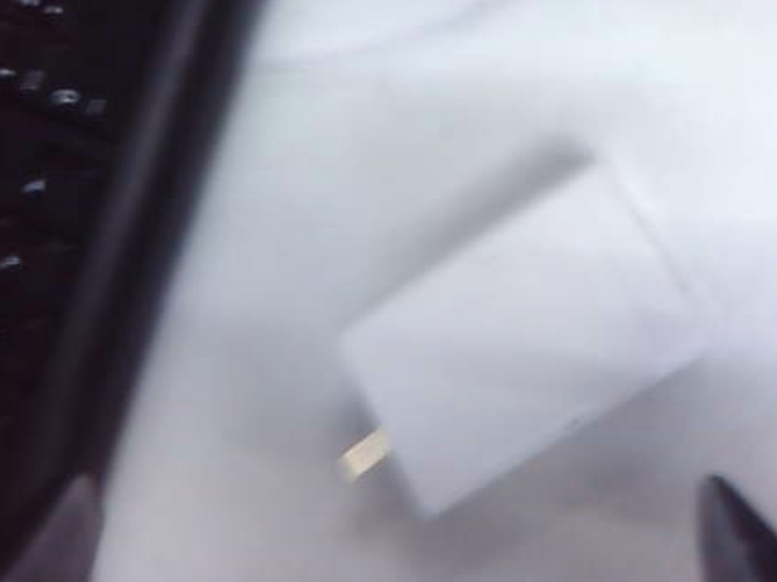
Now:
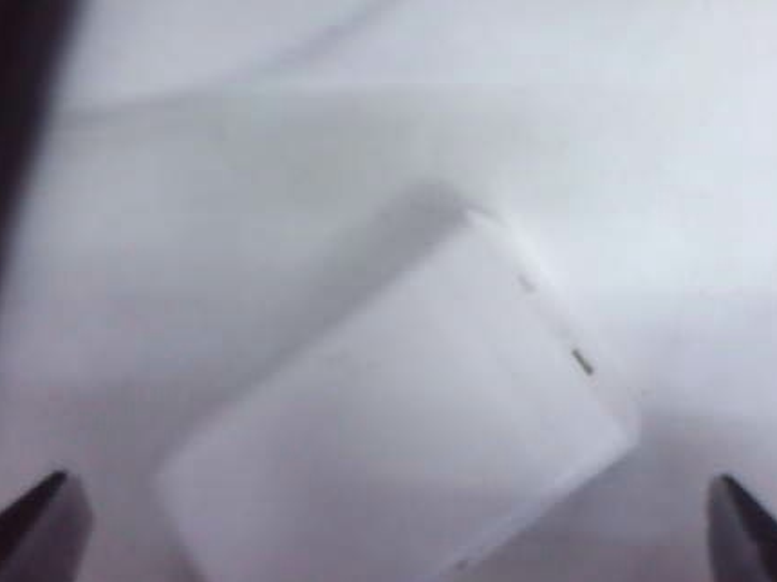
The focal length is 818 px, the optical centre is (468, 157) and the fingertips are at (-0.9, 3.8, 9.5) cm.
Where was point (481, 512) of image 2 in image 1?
[592, 385]
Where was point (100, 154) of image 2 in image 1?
[284, 98]
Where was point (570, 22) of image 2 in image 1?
[682, 7]
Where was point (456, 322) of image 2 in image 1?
[582, 238]
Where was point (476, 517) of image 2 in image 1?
[588, 388]
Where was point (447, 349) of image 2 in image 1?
[574, 259]
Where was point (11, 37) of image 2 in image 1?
out of view
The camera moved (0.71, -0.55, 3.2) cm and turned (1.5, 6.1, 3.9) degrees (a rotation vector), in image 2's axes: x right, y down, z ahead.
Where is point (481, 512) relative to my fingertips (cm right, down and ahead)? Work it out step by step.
Match in image 1: (592, 385)
Lens distortion: small
Without the rotation = (592, 385) rotated by (-1.5, -6.1, -3.9) degrees = (520, 400)
Shift in y = 400 - 512 = -112 px
Pixels from centre = 400 - 157 = 243 px
Depth = (focal length * move down - pixels from centre * move ahead) / shift = (818 * (-0.55) - 243 * 3.2) / (-112) = (-449.9 - 777.6) / (-112) = -1227.5 / (-112) = 11.0 cm
Right of the camera = (x - centre x) * depth / focal length = (481 - 468) * 11.0 / 818 = 0.2 cm
Down from the camera = (y - centre y) * depth / focal length = (512 - 157) * 11.0 / 818 = 4.8 cm
From the fingertips = (right, down, depth) - fingertips = (0.2, 4.8, 11.0) - (-0.9, 3.8, 9.5) = (1.1, 1.0, 1.5) cm
Between the fingers? maybe
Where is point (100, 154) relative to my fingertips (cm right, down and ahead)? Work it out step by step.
Match in image 1: (284, 98)
Lens distortion: small
Without the rotation = (284, 98) rotated by (-1.5, -6.1, -3.9) degrees = (187, 134)
Shift in x = 187 - 100 = 87 px
Pixels from centre = 187 - 468 = -281 px
Depth = (focal length * move right - pixels from centre * move ahead) / shift = (818 * 0.71 - (-281) * 3.2) / 87 = (580.78 - (-899.2)) / 87 = 1479.98 / 87 = 17.0 cm
Right of the camera = (x - centre x) * depth / focal length = (100 - 468) * 17.0 / 818 = -7.6 cm
Down from the camera = (y - centre y) * depth / focal length = (154 - 157) * 17.0 / 818 = -0.1 cm
From the fingertips = (right, down, depth) - fingertips = (-7.6, -0.1, 17.0) - (-0.9, 3.8, 9.5) = (-6.7, -3.9, 7.5) cm
Between the fingers? no
